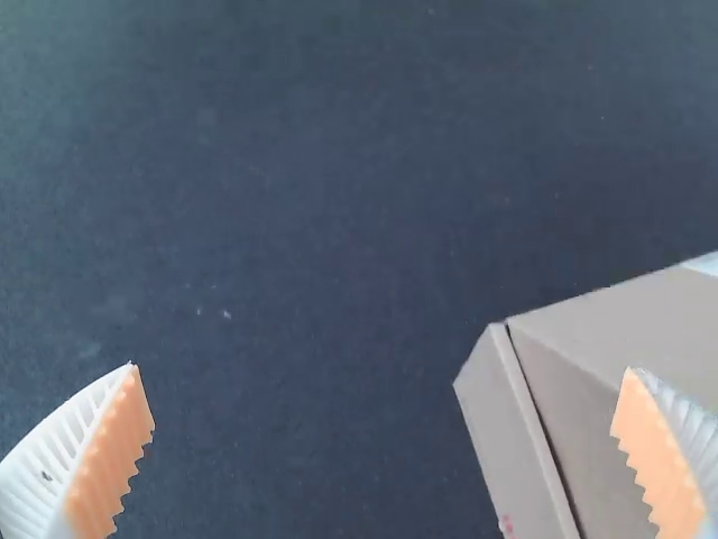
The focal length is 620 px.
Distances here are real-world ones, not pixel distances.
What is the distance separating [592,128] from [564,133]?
0.024 metres

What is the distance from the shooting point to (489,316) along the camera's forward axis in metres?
0.339

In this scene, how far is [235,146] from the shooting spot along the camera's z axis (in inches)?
14.59

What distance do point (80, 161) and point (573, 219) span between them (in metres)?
0.324

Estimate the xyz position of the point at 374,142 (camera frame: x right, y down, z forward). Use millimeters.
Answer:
(-8, -86, 379)

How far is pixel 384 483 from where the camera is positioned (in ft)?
0.977

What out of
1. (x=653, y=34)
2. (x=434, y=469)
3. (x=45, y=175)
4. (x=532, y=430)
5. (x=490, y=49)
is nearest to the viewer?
(x=532, y=430)

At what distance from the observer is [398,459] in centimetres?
30.3

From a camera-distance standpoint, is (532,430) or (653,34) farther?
(653,34)

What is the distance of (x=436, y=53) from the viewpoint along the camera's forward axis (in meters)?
0.417

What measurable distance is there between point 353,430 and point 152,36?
0.325 metres

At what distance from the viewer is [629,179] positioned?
0.388m

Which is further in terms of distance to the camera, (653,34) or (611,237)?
(653,34)

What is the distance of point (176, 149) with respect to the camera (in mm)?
367

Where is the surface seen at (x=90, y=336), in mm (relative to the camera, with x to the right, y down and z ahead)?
(-168, 31, 313)

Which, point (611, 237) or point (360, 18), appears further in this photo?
point (360, 18)

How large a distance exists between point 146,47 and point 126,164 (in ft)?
0.363

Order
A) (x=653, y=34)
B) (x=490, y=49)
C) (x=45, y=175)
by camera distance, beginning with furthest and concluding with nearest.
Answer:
(x=653, y=34)
(x=490, y=49)
(x=45, y=175)

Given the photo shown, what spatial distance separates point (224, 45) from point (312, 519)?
32.3 centimetres

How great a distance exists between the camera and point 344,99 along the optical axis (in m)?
0.392

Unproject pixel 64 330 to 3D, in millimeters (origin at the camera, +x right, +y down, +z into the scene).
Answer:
(-187, 29, 313)

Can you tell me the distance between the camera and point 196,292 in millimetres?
330

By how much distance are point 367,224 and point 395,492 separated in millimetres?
152
